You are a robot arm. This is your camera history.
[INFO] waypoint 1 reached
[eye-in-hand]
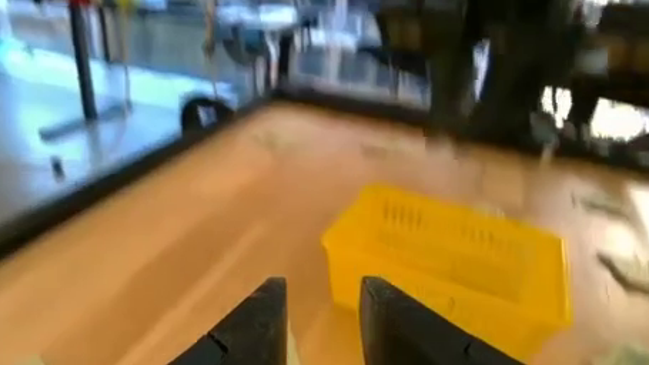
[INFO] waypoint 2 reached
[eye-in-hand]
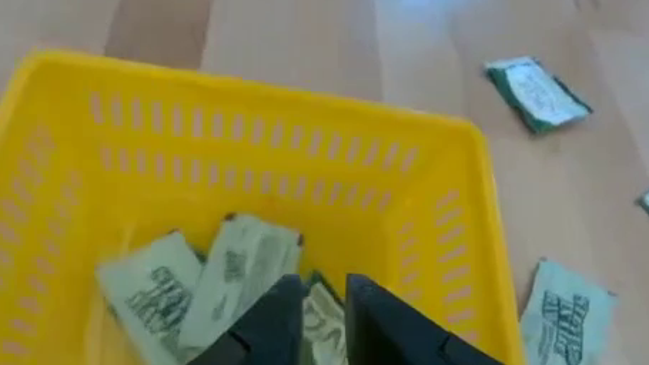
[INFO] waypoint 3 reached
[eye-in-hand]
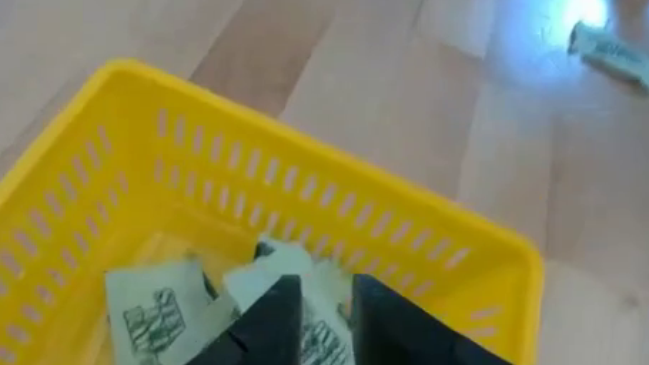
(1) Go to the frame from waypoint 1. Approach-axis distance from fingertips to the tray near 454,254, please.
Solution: Depth-wise, along the approach, the tray near 454,254 lies in front of the fingers by 10 inches.
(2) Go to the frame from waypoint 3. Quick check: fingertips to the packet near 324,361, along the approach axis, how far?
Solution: For the fingertips to be even with the packet near 324,361, the arm must advance 1 inch.
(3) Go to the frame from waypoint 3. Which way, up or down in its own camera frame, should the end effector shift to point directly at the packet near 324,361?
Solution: Pointing the TCP at the packet near 324,361 means moving it in the image down.
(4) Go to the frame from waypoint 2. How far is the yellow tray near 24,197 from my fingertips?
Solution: The yellow tray near 24,197 lies roughly 4 inches from the fingertips.
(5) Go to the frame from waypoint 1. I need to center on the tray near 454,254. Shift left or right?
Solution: Relative to my fingers, the tray near 454,254 is on my right.
